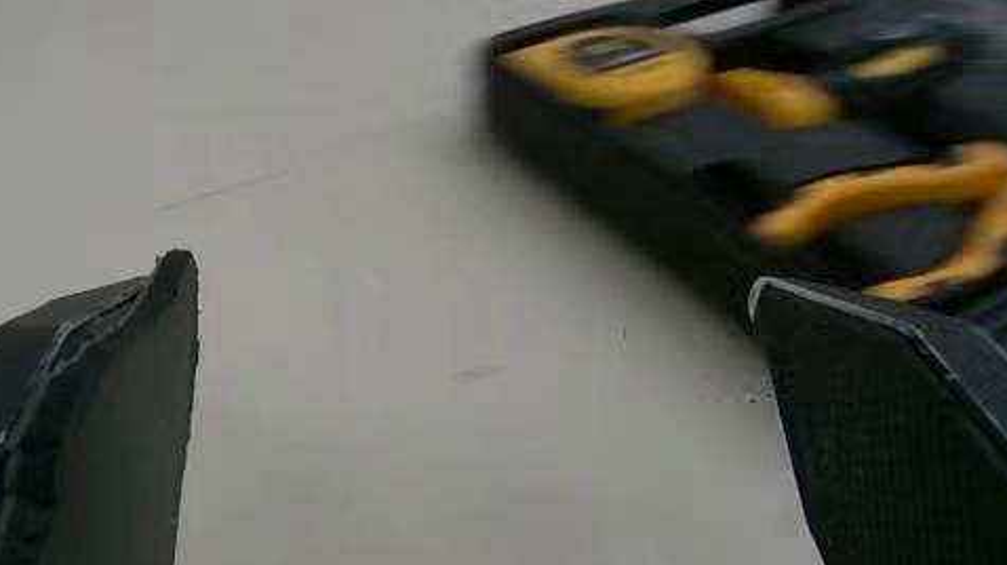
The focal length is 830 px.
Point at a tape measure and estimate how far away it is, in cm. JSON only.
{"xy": [626, 72], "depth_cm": 26.0}
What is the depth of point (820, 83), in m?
0.26
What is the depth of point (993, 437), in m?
0.06
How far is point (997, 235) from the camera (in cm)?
20.5
